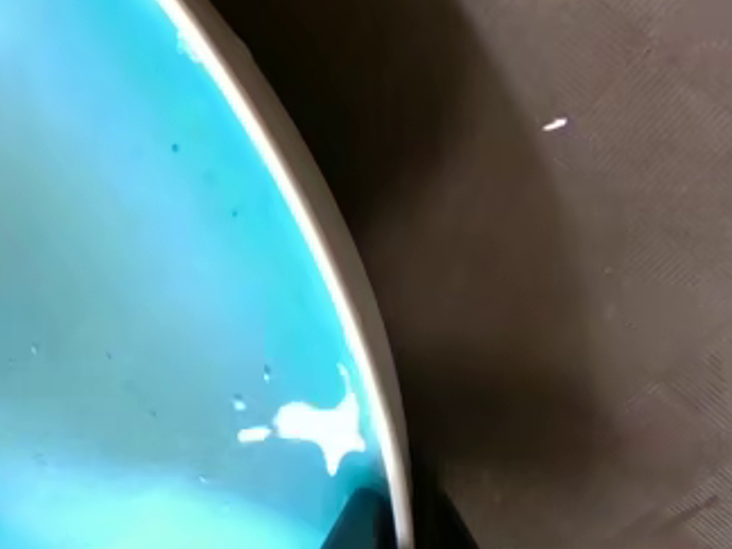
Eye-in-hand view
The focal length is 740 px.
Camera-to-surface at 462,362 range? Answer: 92 millimetres.
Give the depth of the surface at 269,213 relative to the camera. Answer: 85 millimetres.
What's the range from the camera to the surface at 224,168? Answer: 85 millimetres.
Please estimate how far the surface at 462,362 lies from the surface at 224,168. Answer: 37 millimetres.
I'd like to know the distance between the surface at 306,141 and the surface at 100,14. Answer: 27 millimetres.
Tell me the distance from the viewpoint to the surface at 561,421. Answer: 90 millimetres.
